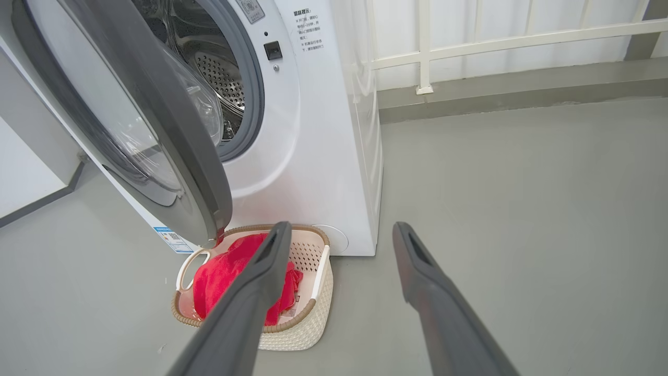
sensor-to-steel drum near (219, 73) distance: 796 mm.
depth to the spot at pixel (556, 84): 1020 mm.
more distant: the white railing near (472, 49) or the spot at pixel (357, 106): The white railing near (472, 49).
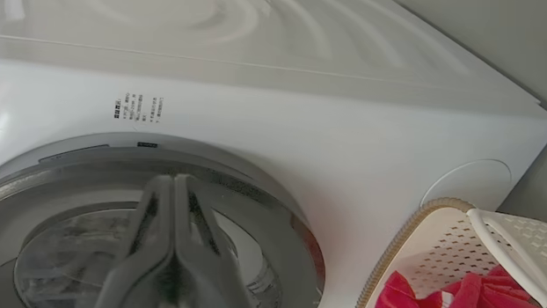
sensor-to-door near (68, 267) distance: 535 mm.
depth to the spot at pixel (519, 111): 552 mm.
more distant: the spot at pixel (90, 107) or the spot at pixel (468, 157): The spot at pixel (468, 157).
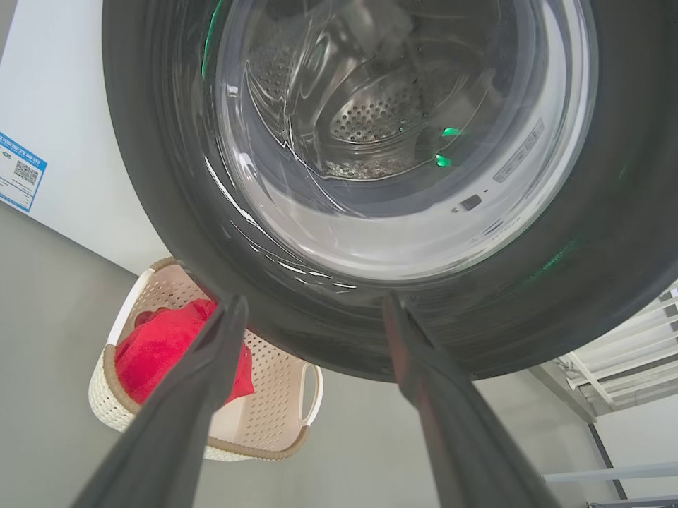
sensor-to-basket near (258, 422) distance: 544 mm.
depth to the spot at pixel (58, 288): 453 mm.
